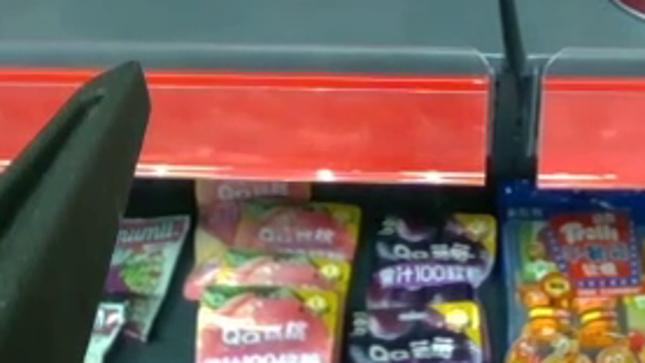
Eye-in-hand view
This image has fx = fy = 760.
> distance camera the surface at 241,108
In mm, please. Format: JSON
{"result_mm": 240}
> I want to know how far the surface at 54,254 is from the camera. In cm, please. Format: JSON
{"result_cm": 9.3}
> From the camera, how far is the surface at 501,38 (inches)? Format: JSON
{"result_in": 10.0}
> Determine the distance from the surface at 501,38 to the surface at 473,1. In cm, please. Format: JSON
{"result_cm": 2.4}
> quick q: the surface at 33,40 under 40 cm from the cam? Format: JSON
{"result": true}
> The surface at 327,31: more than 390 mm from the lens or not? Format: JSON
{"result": false}
